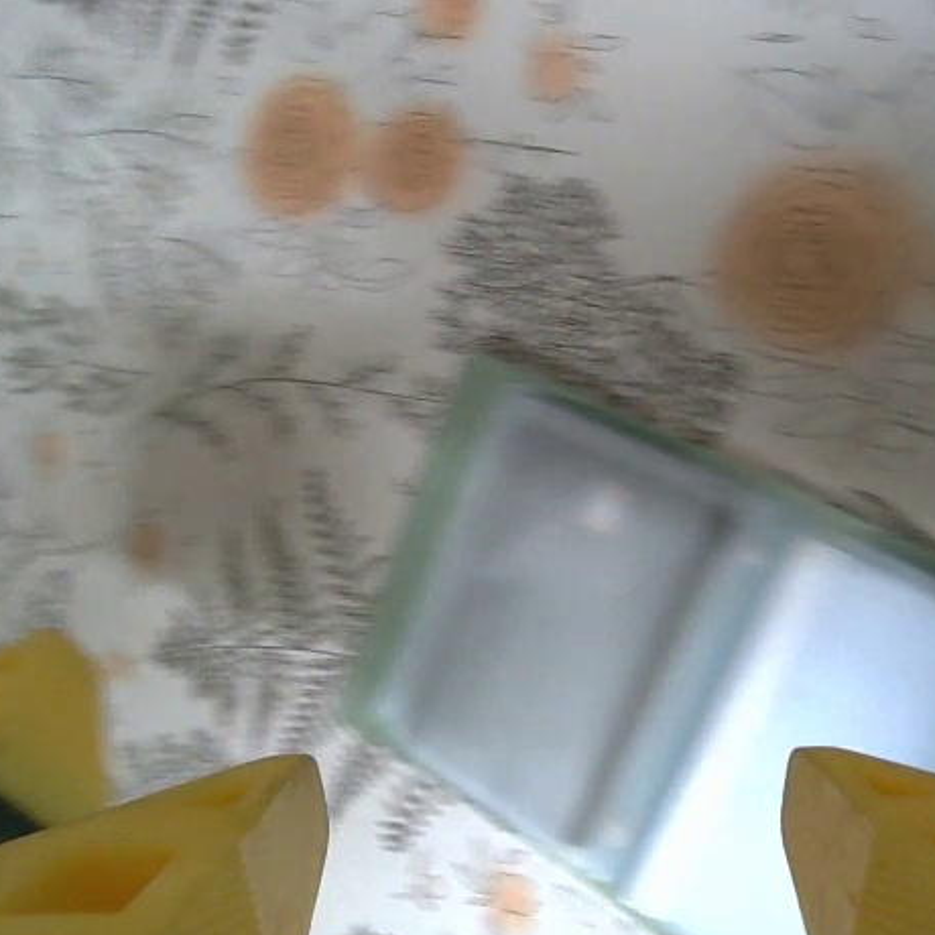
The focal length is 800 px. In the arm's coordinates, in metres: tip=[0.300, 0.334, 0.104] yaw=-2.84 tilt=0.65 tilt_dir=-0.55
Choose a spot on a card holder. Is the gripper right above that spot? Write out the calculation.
Card holder: at (700, 651)
Going straight down, the gripper lands at: (726, 665)
Gap right in the picture ≈ -0.005 m
Gap up in the picture ≈ 0.003 m
Picture right, in the arm's axes = (cos(yaw), sin(yaw)) = (cos(-2.84), sin(-2.84)) = (-0.955, -0.297)
Picture up, in the arm's axes = (-sin(yaw), cos(yaw)) = (0.297, -0.955)
Move = gap right × picture right + gap up × picture up = -0.005 × (-0.955, -0.297) + 0.003 × (0.297, -0.955) = (0.006, -0.001) m
Target = tip + move = (0.300, 0.334) + (0.006, -0.001) = (0.306, 0.333) m
Length of the move = √(0.006² + (-0.001)²) = 0.006 m
Lined up (within 0.02 m)? 0.006 < 0.02, so yes
